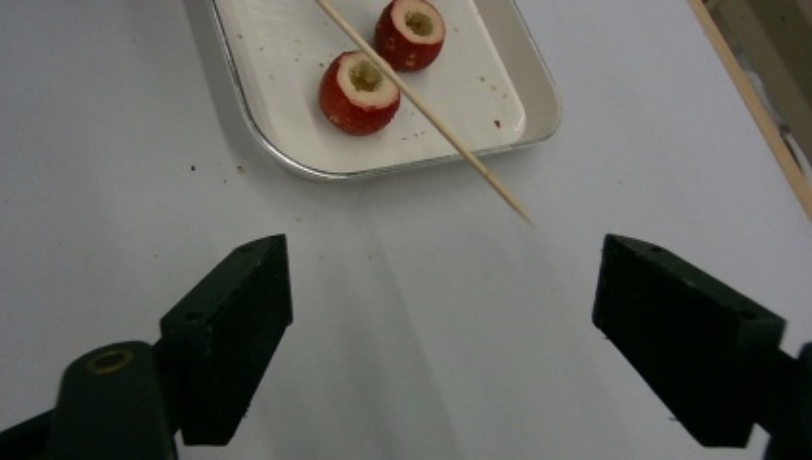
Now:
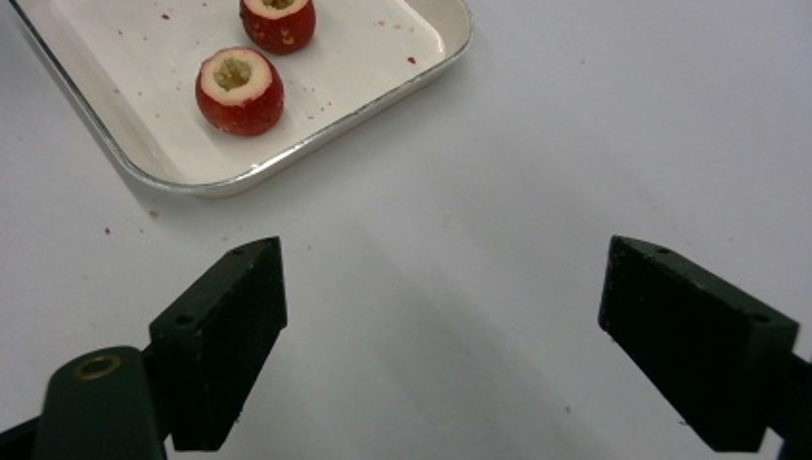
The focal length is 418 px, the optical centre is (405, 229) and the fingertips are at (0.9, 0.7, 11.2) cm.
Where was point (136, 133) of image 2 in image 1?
[248, 84]
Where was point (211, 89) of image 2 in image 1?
[344, 82]
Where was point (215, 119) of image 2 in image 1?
[331, 108]
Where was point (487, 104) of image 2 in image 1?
[543, 188]
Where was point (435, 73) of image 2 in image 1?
[520, 148]
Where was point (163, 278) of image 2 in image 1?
[233, 235]
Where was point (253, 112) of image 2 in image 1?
[371, 118]
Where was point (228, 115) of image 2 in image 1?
[348, 112]
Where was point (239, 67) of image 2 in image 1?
[370, 71]
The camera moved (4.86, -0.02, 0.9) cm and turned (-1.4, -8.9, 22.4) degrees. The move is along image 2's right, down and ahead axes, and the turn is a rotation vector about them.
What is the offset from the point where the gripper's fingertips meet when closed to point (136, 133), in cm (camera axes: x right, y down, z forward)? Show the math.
In image 1: (248, 84)
Lens distortion: small
With the camera's turn undone = (248, 84) rotated by (1.4, 8.9, -22.4) degrees = (274, 136)
Parallax in x = 274 - 136 = 138 px
Pixels from centre = 274 - 405 = -131 px
Depth = (focal length * move right - pixels from centre * move ahead) / parallax = (418 * 4.86 - (-131) * 0.9) / 138 = (2031.48 - (-117.9)) / 138 = 2149.38 / 138 = 15.6 cm
Right of the camera = (x - centre x) * depth / focal length = (136 - 405) * 15.6 / 418 = -10.0 cm
Down from the camera = (y - centre y) * depth / focal length = (133 - 229) * 15.6 / 418 = -3.6 cm
Offset = (right, down, depth) - fingertips = (-10.0, -3.6, 15.6) - (0.9, 0.7, 11.2) = (-10.9, -4.3, 4.4) cm
Between the fingers? no
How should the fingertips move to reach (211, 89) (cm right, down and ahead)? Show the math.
In image 1: (344, 82)
Lens distortion: small
With the camera's turn undone = (344, 82) rotated by (1.4, 8.9, -22.4) degrees = (355, 95)
Parallax in x = 355 - 211 = 144 px
Pixels from centre = 355 - 405 = -50 px
Depth = (focal length * move right - pixels from centre * move ahead) / parallax = (418 * 4.86 - (-50) * 0.9) / 144 = (2031.48 - (-45)) / 144 = 2076.48 / 144 = 14.4 cm
Right of the camera = (x - centre x) * depth / focal length = (211 - 405) * 14.4 / 418 = -6.7 cm
Down from the camera = (y - centre y) * depth / focal length = (89 - 229) * 14.4 / 418 = -4.8 cm
Offset = (right, down, depth) - fingertips = (-6.7, -4.8, 14.4) - (0.9, 0.7, 11.2) = (-7.6, -5.5, 3.2) cm
Between the fingers? no
